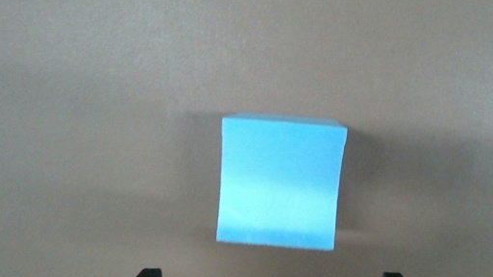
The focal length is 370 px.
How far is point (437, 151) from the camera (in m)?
0.238
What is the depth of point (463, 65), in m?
0.231
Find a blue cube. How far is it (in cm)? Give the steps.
Pixel: (282, 180)
Edges: (220, 176), (339, 186)
Apparent span = √((339 - 220)² + (186 - 176)²) = 119 px
Actual span ≈ 5.7 cm
Depth = focal length × actual span / apparent span = 370 × 5.7 / 119 = 17.7 cm
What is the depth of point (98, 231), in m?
0.242
